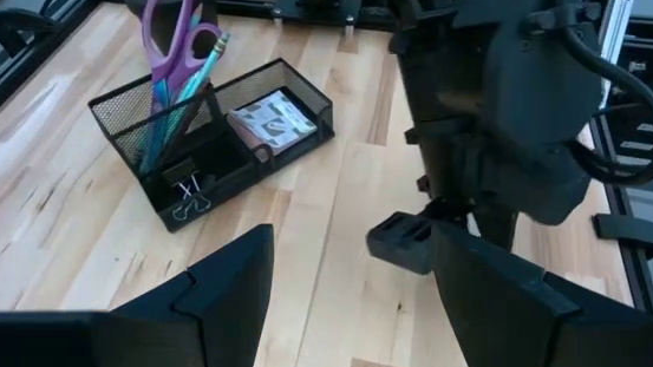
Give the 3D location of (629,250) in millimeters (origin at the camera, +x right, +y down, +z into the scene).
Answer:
(286, 63, 363)

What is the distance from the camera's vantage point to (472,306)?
8.4 cm

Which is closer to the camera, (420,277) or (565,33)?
(565,33)

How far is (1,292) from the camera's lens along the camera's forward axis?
343 millimetres

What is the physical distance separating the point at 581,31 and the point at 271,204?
0.294 m

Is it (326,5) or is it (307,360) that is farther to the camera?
(326,5)

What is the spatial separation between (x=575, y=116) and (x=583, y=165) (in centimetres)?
4.3

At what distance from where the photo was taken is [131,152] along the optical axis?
1.125ft

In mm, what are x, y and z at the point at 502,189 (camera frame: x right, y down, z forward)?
(117, 4, 256)

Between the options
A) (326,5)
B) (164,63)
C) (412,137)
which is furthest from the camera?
(326,5)

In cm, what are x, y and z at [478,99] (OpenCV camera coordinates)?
(7.5, -4.1, 18.8)

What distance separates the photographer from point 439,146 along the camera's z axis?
0.265m

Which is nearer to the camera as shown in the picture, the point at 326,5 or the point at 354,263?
the point at 354,263

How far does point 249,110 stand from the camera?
445mm

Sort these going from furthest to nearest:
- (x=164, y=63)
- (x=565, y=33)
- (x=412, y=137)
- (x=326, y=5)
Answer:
1. (x=326, y=5)
2. (x=164, y=63)
3. (x=412, y=137)
4. (x=565, y=33)

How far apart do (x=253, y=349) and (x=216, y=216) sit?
12.34 inches

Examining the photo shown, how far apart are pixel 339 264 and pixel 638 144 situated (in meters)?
0.547

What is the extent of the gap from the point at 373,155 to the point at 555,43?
26.2 centimetres

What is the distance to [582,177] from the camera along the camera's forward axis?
231 mm

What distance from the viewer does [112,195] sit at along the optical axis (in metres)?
0.401

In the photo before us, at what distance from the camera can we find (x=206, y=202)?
1.226ft

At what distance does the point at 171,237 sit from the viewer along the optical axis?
1.224 feet

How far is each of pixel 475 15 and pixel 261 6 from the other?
0.461 meters
